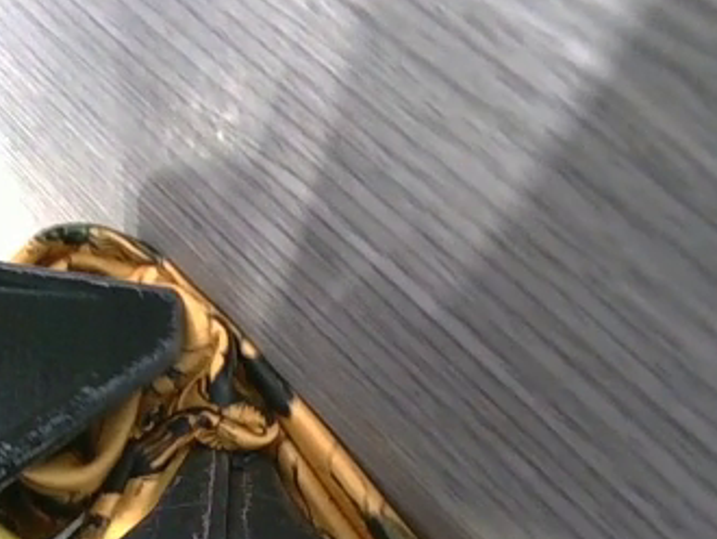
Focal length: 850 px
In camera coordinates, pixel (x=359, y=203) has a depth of 10.0 cm.
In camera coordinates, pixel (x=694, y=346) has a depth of 7.7 cm.
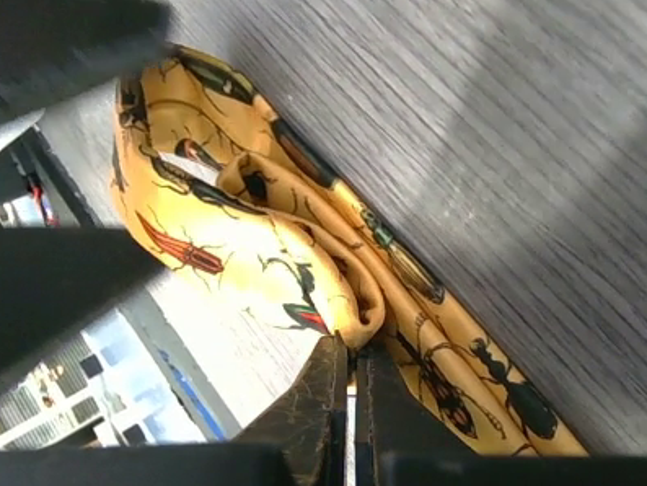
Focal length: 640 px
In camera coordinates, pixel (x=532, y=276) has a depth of 10.6 cm.
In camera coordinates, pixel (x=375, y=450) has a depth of 7.9 cm.
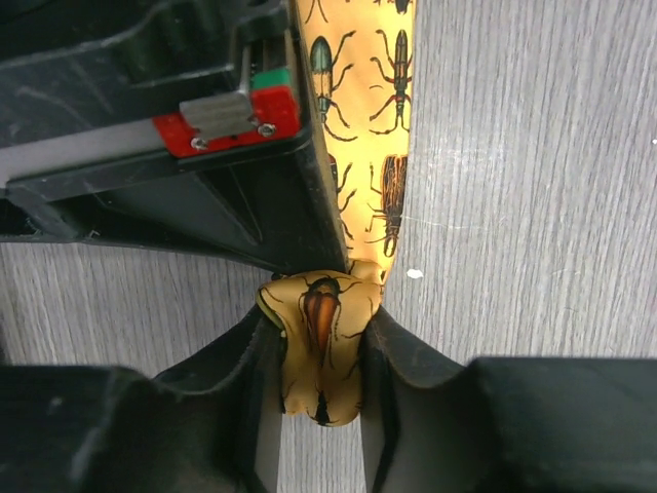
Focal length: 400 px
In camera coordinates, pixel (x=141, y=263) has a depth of 14.9 cm.
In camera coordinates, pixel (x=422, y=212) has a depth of 14.6 cm.
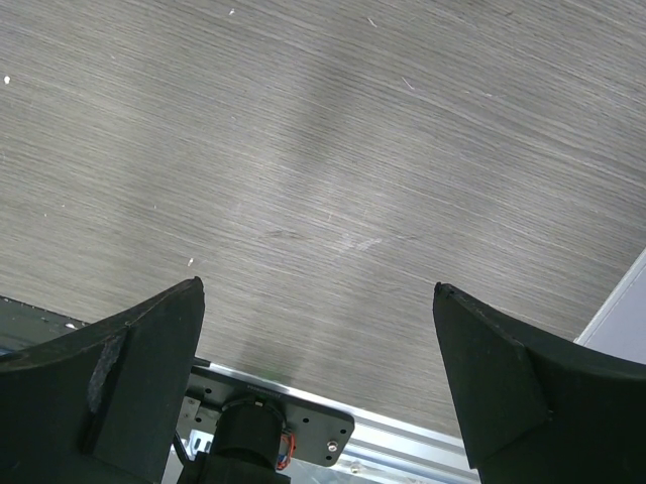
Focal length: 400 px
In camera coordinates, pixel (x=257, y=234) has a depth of 32.8 cm.
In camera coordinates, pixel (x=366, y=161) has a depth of 30.5 cm.
